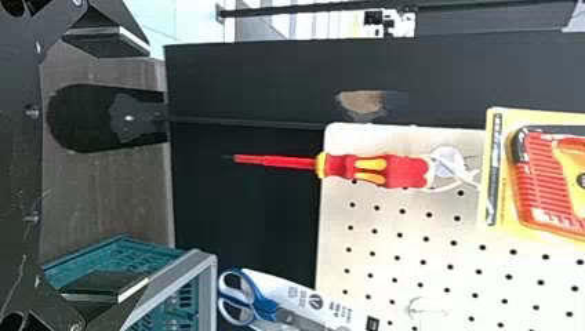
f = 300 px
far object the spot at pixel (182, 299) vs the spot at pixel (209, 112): The spot at pixel (209, 112).
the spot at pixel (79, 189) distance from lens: 35 cm.
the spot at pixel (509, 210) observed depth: 24 cm.
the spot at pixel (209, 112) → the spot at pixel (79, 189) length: 19 cm.
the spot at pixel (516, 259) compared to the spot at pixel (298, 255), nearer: The spot at pixel (516, 259).
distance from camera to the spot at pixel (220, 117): 45 cm.
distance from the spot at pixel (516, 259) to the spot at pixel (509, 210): 12 cm.
